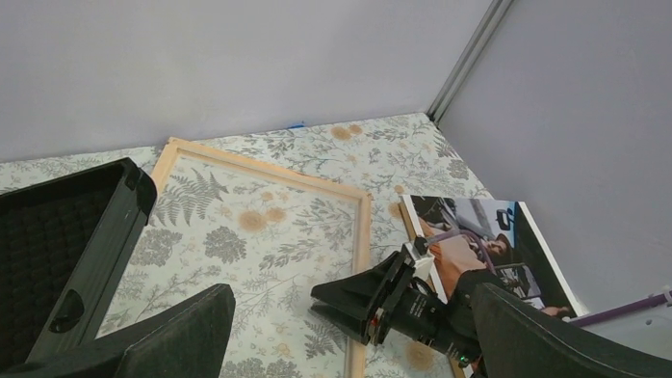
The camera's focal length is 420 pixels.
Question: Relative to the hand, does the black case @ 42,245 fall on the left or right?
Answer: Left.

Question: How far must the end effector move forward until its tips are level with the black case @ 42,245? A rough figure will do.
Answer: Around 16 centimetres.

